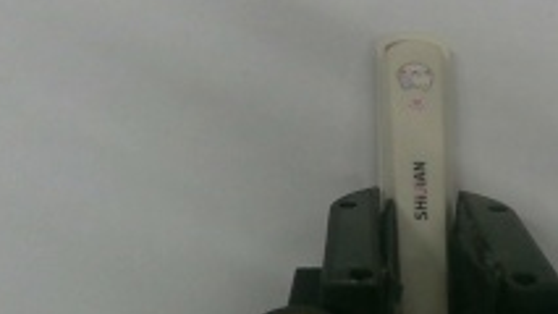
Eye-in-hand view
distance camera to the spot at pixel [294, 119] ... 12.1 cm.
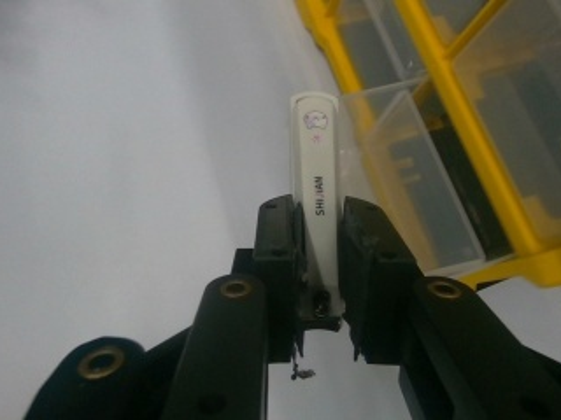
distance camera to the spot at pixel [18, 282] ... 25.7 cm.
